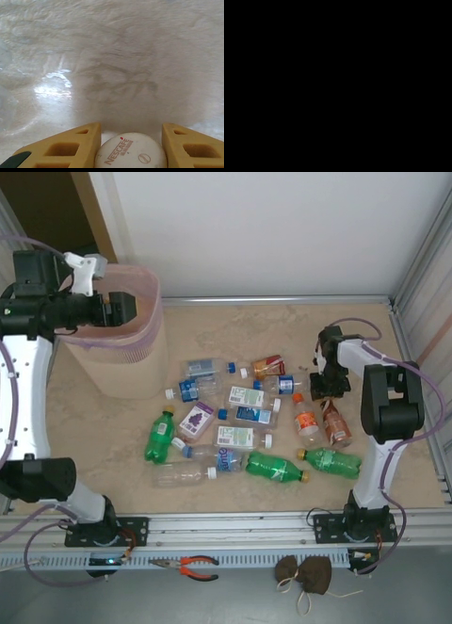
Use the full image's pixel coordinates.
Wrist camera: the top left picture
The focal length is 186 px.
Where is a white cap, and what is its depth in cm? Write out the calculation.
Pixel: (131, 157)
Opposite edges: (96, 155), (165, 155)
Apparent span = 165 - 96 = 69 px
Physical span ~ 2.8 cm
Depth = focal length * physical span / apparent span = 186 * 2.8 / 69 = 7.5 cm
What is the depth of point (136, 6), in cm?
7.2
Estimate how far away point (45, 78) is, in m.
0.085
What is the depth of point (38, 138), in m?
0.100
